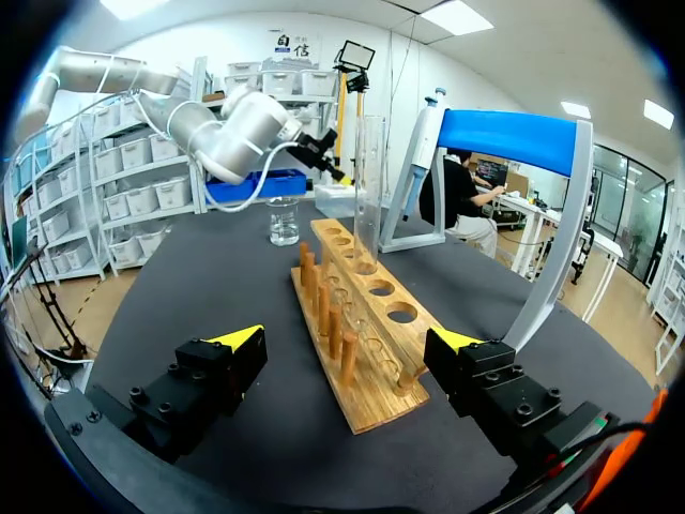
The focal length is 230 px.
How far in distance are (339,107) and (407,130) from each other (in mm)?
1294

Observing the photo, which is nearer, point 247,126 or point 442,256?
point 247,126

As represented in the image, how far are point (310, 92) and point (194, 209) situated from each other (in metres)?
1.34

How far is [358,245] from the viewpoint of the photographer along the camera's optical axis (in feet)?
0.60

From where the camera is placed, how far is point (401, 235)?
498 mm

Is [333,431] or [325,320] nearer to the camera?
[333,431]

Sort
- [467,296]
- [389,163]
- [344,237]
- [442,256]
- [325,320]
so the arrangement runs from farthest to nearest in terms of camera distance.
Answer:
[389,163], [442,256], [467,296], [344,237], [325,320]

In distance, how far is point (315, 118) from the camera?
1.53 m

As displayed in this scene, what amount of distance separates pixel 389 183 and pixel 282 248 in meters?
2.49

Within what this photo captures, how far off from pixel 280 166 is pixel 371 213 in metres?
2.27

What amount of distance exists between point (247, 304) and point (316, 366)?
0.13 meters

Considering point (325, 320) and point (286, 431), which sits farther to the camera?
point (325, 320)

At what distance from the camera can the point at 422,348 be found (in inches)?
4.57

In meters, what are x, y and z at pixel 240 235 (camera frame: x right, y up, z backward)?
(-0.239, 0.034, -0.465)

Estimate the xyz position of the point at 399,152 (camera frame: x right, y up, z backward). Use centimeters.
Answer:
(65.0, 120.7, -255.9)

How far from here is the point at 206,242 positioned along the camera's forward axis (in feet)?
1.39

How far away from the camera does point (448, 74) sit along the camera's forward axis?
2305 mm

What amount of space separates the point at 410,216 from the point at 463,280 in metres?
0.32

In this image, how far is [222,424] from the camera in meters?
0.12

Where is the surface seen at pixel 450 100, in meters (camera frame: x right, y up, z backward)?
(1.491, 2.174, -2.490)

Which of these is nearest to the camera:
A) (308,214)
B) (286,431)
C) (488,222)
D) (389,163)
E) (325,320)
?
(286,431)

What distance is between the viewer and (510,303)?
273 millimetres

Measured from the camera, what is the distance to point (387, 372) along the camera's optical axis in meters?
0.17
